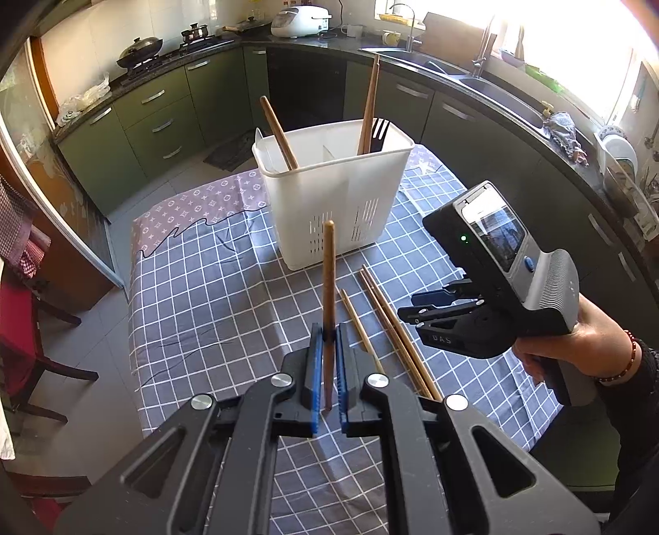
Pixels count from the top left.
- Find the depth of the point at (415, 364).
- 259 millimeters.
- I'm trying to tell which is farther from the camera, the point at (197, 201) or the point at (165, 386).
- The point at (197, 201).
- distance from the point at (165, 386) to the point at (197, 201)?
- 293 millimeters.
